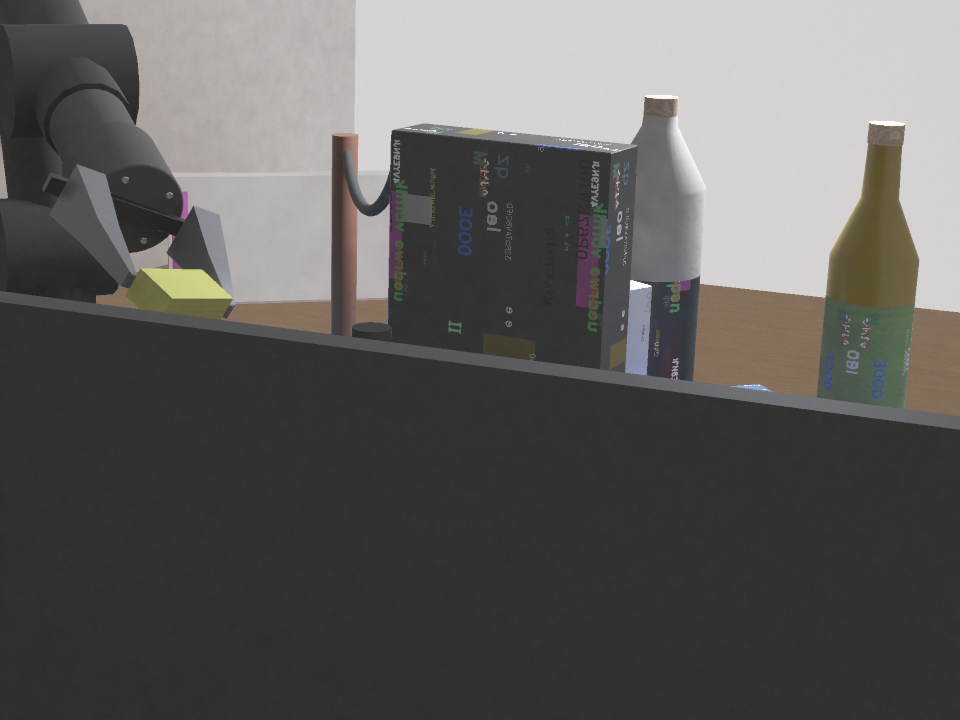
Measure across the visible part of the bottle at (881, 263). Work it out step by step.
Actual size ≈ 7.5 cm
Opposite edges: (829, 258), (918, 267)
Apparent size = sqrt((918 - 829)^2 + (267 - 258)^2) = 89 px
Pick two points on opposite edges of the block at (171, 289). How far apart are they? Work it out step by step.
Actual size ≈ 6.5 cm
Opposite edges: (132, 284), (231, 297)
Apparent size = sqrt((231 - 132)^2 + (297 - 284)^2) = 100 px
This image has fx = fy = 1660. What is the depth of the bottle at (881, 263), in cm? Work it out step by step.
Depth = focal length * actual size / apparent size = 1660 * 7.5 / 89 = 139.9 cm
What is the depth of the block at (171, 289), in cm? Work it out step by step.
Depth = focal length * actual size / apparent size = 1660 * 6.5 / 100 = 107.9 cm
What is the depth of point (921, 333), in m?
5.37
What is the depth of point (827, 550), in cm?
74.3
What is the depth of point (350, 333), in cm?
170.9
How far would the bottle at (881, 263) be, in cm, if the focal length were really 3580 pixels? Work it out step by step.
Depth = focal length * actual size / apparent size = 3580 * 7.5 / 89 = 301.7 cm
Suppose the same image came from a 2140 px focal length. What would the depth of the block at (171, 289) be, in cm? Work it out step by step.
Depth = focal length * actual size / apparent size = 2140 * 6.5 / 100 = 139.1 cm
